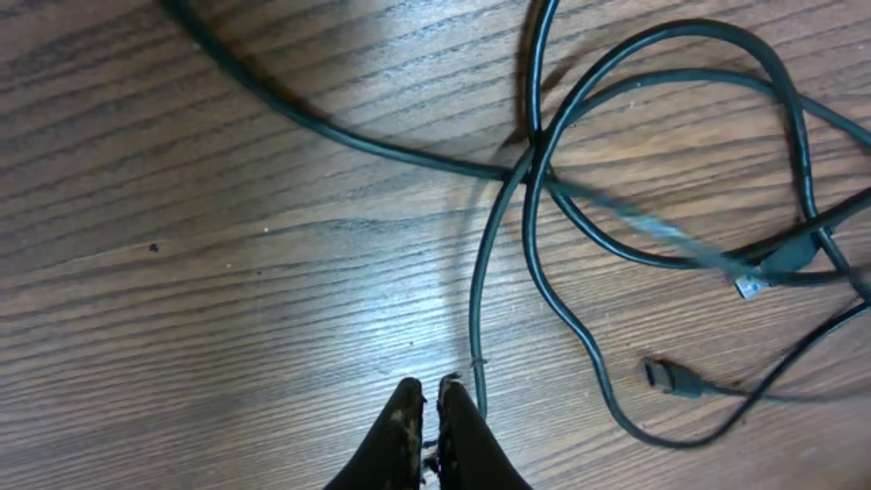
| forward gripper travel left to the black plug at [672, 377] | 4 inches |
| distance, fingertips to the silvery plug at [754, 282] | 8 inches |
| the black plug at [672, 377] offset from gripper (L/R) | right by 5 inches |
